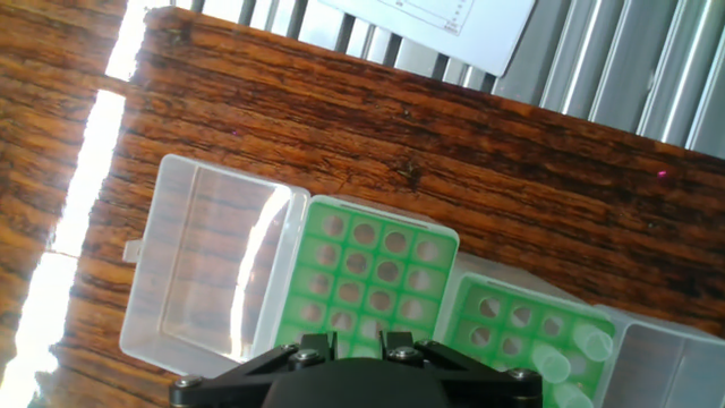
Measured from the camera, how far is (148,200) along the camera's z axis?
0.418 meters

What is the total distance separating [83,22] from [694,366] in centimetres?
51.7

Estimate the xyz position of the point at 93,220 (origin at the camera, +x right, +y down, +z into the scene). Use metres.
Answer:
(-0.224, 0.017, 0.421)

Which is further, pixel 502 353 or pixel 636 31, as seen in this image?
pixel 636 31

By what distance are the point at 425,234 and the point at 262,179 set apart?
0.179 m

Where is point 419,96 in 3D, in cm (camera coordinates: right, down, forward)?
(4.2, -8.1, 40.5)

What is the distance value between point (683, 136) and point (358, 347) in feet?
1.012

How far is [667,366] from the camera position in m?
0.354

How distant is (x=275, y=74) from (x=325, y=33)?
51 mm

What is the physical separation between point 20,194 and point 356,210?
0.314 m

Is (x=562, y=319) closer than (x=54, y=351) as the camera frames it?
Yes

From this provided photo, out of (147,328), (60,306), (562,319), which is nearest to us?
(562,319)

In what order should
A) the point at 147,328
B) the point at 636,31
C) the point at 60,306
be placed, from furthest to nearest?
the point at 60,306, the point at 636,31, the point at 147,328

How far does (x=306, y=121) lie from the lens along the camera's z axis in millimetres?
410

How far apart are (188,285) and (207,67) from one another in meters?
0.172

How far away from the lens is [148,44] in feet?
1.353

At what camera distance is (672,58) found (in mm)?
399

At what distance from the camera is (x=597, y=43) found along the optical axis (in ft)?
1.313

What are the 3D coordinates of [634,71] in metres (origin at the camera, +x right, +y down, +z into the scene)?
(0.209, -0.099, 0.400)

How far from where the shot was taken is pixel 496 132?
40.4 cm

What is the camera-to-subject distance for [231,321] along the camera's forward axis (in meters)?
0.407

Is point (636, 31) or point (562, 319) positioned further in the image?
point (636, 31)

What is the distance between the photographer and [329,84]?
0.408 m
